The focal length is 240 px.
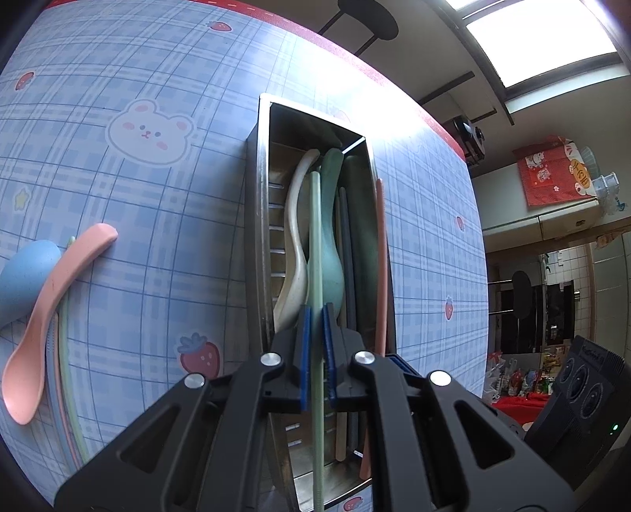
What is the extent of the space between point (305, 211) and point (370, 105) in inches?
8.76

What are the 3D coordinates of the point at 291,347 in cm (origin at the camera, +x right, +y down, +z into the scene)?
(-0.9, 3.7, 9.0)

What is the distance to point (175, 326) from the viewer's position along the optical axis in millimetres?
119

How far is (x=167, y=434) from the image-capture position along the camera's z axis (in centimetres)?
4.6

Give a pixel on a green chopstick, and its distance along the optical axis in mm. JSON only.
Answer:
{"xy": [316, 236], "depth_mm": 135}

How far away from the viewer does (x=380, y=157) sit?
10.15 inches

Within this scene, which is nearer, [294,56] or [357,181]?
[357,181]

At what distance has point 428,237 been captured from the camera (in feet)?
0.934

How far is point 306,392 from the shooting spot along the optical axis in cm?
6.9

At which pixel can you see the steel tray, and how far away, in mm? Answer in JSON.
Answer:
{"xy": [258, 221], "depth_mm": 117}

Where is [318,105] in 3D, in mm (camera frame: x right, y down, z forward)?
(3, -153, 218)

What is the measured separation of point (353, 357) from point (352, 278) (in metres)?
0.105

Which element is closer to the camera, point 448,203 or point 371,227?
point 371,227

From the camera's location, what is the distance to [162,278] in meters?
0.119

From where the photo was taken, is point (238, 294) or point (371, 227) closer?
point (238, 294)

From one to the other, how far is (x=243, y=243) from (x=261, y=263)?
0.046m

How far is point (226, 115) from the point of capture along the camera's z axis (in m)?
0.158

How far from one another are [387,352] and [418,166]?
0.878 feet

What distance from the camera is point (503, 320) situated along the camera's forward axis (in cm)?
239.7
